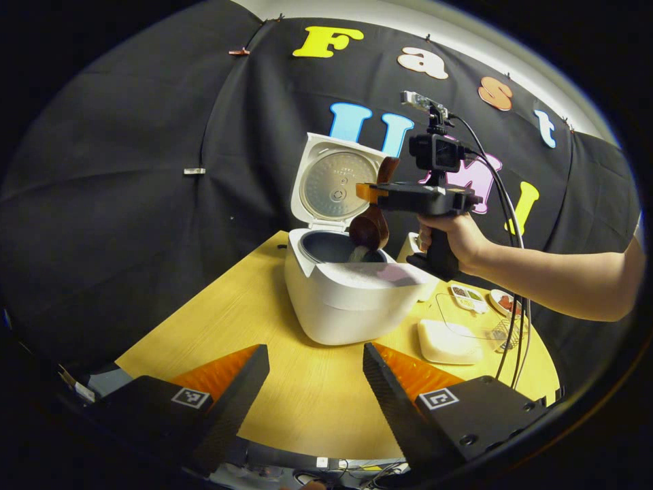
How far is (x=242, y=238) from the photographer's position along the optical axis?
2.970ft

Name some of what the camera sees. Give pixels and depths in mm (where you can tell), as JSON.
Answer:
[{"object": "small plate", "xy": [500, 303]}, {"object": "white lidded container", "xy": [447, 341], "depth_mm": 387}, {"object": "wooden spoon", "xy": [372, 221]}]

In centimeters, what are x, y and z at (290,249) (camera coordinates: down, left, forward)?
(1.1, 7.9, 46.6)

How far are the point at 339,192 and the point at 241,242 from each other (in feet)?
1.894

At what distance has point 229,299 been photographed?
427mm

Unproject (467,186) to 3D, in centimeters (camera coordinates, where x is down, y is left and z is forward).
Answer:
(-27.5, -58.1, 72.6)

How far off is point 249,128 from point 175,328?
82.0 centimetres

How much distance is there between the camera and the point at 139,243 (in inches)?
21.91

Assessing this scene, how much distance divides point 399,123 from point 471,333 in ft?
2.733

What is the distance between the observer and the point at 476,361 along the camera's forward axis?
0.349m

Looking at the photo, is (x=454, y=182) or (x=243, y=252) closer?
(x=454, y=182)

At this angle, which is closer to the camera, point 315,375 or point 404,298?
point 315,375

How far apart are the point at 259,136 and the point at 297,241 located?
1.902 ft

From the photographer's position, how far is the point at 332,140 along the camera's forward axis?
419mm

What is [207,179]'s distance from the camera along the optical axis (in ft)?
2.499

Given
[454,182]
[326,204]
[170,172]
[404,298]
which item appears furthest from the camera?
[454,182]

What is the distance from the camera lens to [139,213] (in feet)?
1.733

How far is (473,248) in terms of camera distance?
22.2 centimetres
